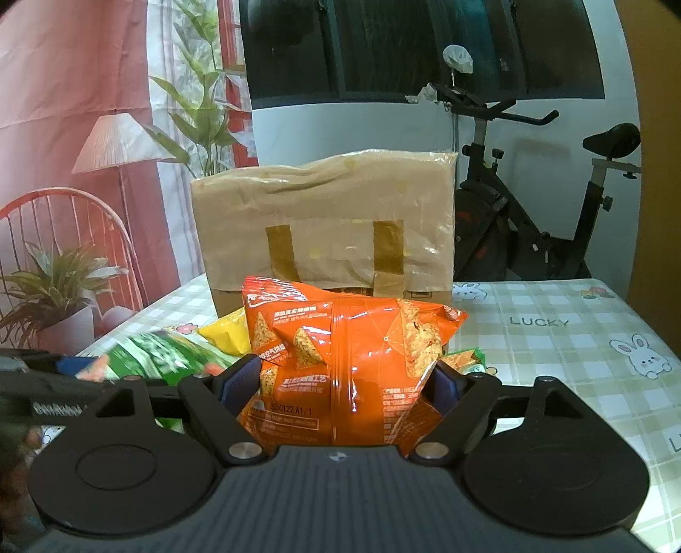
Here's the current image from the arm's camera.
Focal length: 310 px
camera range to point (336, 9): 121.2 centimeters.
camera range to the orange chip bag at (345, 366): 10.7 centimeters.
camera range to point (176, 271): 70.2 centimeters.
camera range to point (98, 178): 47.9 centimeters.
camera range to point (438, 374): 10.5 centimeters.
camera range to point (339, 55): 131.0 centimeters.
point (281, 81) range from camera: 128.1 centimeters.
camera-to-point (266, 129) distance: 115.7 centimeters.
